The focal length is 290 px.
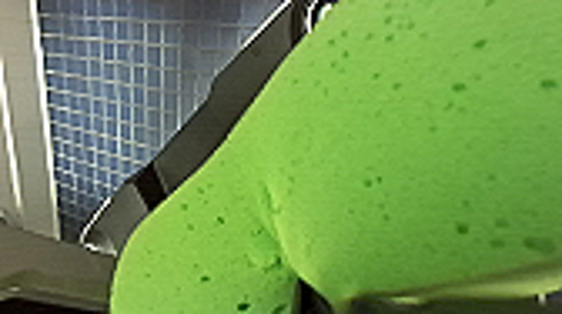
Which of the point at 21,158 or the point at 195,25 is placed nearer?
the point at 195,25

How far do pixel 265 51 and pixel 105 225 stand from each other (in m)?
0.388

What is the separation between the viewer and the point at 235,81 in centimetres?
33.9

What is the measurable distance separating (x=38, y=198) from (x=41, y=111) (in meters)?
0.303

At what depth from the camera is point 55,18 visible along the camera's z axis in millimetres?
815

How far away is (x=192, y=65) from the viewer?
26.10 inches

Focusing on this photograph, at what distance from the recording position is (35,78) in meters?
0.895

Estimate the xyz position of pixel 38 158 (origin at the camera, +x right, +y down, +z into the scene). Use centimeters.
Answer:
(-78.2, -0.3, 96.8)

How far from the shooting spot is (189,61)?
26.19 inches

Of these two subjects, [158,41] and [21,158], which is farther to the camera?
[21,158]

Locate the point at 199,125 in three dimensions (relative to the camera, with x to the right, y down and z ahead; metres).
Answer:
(-0.107, -0.050, 0.422)

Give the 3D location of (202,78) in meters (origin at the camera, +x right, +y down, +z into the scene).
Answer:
(-0.160, -0.184, 0.662)

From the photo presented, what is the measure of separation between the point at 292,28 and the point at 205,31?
401 millimetres

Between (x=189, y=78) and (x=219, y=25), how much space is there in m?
0.140

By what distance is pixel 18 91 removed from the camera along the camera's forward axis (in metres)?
0.876

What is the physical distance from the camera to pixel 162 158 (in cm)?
47.4

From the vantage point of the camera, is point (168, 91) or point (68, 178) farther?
point (68, 178)

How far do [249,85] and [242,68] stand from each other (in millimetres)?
21

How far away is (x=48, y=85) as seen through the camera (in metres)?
0.892

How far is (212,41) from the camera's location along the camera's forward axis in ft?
2.066

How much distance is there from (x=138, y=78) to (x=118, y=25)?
138 mm
